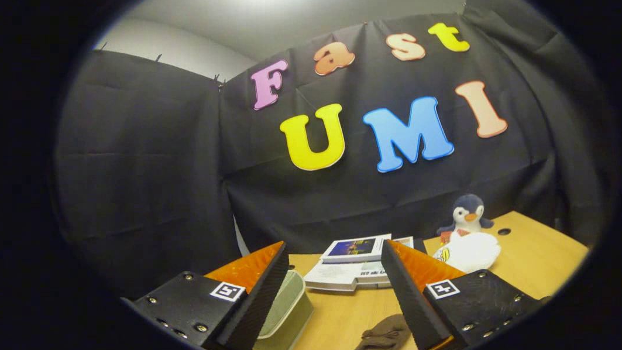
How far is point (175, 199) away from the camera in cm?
78.7

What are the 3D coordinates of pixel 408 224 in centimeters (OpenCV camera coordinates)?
(41.5, 25.2, 73.0)

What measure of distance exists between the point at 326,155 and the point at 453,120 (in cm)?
61.0

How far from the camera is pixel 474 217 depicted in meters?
0.38

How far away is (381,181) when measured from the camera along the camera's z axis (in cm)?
78.3

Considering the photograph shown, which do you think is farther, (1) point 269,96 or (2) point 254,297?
(1) point 269,96

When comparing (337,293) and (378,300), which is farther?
(337,293)

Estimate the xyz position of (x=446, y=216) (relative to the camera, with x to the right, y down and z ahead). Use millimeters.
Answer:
(571, 212, 654)

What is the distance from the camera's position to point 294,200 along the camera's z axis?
3.121 ft

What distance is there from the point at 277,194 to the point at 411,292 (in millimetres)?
954

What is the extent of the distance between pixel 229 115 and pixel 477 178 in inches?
56.52

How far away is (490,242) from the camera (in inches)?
11.10

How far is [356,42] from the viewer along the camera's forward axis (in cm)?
79.9

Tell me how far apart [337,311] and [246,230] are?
848 millimetres

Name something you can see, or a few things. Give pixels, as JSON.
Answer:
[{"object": "brown shoe", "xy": [379, 342]}, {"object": "tabletop", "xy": [343, 319]}, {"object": "pale green storage box", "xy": [287, 315]}]

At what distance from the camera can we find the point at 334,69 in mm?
869

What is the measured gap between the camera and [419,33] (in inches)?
25.32

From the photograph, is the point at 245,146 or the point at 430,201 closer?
the point at 430,201
